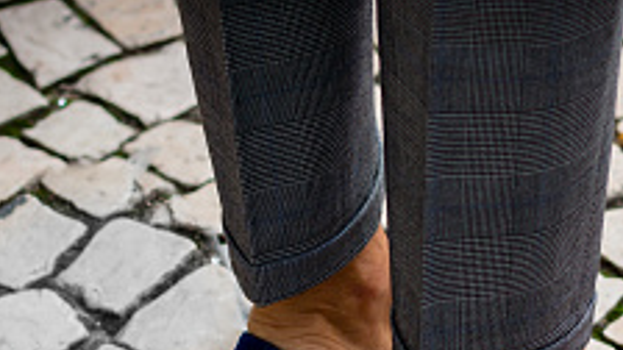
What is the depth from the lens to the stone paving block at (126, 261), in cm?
306.2
